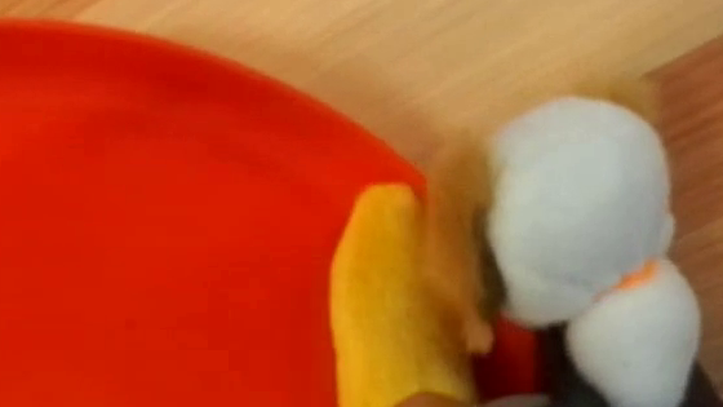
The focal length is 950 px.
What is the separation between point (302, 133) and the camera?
17.3 cm

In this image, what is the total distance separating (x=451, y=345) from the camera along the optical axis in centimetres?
15.3

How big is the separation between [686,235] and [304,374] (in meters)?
0.077

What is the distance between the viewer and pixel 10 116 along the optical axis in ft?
0.613

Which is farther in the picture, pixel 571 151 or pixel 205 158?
pixel 205 158

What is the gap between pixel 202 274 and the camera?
0.186 meters

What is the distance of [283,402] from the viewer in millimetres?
187

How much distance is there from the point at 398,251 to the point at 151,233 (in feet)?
0.178

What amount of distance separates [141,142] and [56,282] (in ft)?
0.113

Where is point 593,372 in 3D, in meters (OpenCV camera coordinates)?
(0.035, 0.025, 0.138)

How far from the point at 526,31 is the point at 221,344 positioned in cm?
8.3

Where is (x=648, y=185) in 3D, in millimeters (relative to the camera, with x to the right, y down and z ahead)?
(43, -3, 138)

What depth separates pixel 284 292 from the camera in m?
0.183

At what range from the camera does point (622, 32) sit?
0.164 meters

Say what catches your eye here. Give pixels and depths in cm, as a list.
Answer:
- animal plush toy [581, 207]: 13.6 cm
- carrot [390, 315]: 15.1 cm

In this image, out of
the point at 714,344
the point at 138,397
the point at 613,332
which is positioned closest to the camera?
the point at 613,332

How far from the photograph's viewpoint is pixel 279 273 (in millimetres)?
182

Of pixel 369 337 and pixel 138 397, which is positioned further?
pixel 138 397
